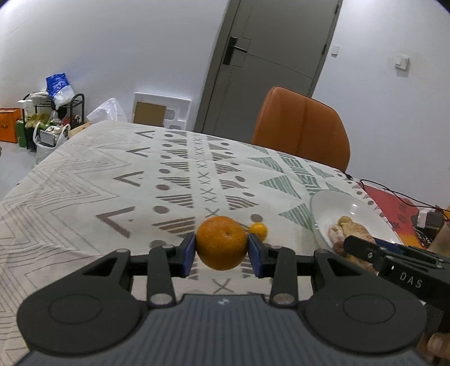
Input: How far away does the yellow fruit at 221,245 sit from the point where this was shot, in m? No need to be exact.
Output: 0.13 m
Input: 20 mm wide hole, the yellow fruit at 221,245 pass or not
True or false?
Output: False
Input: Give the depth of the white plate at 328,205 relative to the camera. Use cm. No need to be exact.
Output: 32 cm
